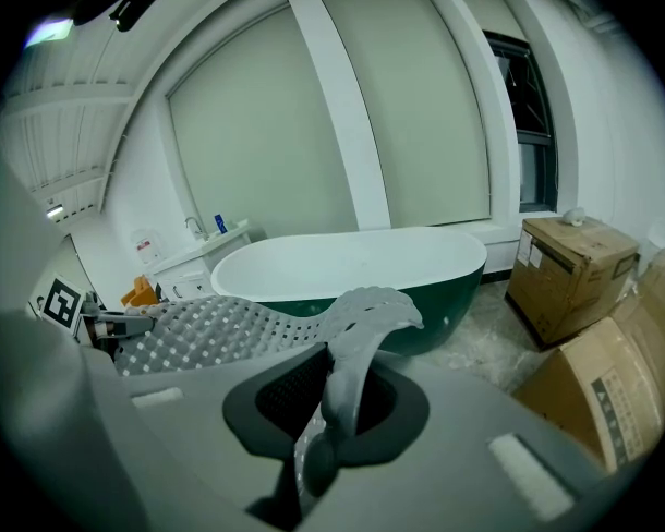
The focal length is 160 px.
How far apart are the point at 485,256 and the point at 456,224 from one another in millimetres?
577

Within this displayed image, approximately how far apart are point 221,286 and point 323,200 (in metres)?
0.806

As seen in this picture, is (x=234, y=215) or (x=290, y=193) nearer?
(x=290, y=193)

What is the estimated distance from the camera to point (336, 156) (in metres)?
0.911

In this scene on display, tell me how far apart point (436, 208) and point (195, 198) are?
2016 mm

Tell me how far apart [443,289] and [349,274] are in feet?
1.963

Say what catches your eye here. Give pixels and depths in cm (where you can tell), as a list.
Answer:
- tub (347,262): 96.9 cm
- sheet (205,327)

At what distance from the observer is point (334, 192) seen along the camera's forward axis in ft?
3.367

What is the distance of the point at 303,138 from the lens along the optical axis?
890 millimetres

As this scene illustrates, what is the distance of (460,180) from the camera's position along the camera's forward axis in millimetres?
789

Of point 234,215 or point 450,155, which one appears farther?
point 234,215

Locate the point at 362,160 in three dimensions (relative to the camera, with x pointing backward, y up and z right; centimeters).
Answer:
(-78.9, 56.7, 15.9)

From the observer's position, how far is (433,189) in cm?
86.2

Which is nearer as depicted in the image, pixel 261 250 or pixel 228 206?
pixel 261 250

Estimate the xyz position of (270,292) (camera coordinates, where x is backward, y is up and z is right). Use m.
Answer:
(-0.856, -0.144, -0.332)

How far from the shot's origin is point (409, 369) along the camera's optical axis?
0.223ft

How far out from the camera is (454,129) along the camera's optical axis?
65.4 centimetres

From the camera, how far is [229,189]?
45.32 inches
